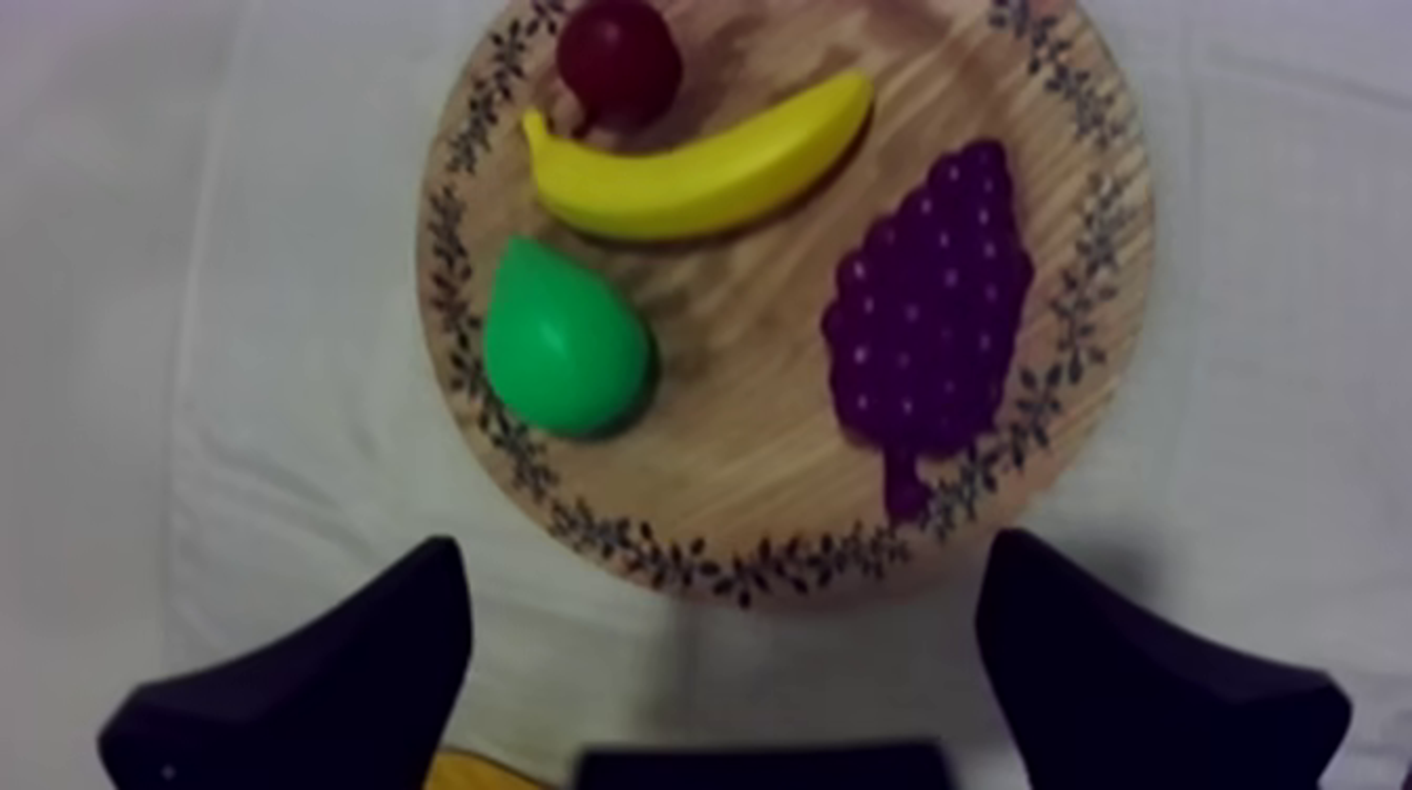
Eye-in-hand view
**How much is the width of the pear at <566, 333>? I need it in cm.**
6.7 cm

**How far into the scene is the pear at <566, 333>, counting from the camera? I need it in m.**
0.299 m

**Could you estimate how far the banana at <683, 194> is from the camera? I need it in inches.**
11.9 in

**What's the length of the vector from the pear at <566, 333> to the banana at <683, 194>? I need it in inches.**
2.7 in

